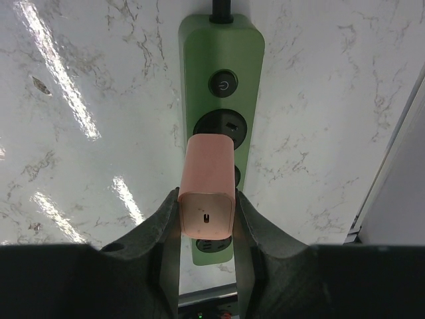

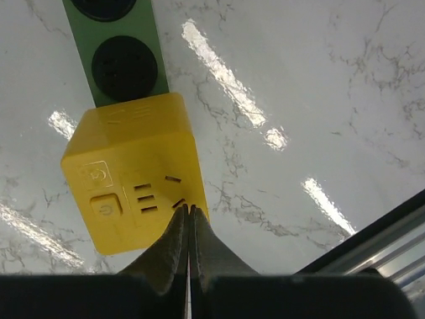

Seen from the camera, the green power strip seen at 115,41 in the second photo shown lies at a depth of 17.8 cm.
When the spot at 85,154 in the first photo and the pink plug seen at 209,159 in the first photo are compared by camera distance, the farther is the spot at 85,154 in the first photo.
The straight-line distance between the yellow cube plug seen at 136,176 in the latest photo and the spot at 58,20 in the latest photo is 12.2 cm.
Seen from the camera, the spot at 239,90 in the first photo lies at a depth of 15.7 cm.
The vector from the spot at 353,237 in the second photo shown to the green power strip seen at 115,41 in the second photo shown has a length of 27.3 cm.
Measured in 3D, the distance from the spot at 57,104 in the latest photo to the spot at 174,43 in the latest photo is 8.8 cm.
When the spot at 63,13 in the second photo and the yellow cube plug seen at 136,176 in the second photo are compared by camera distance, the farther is the spot at 63,13 in the second photo.
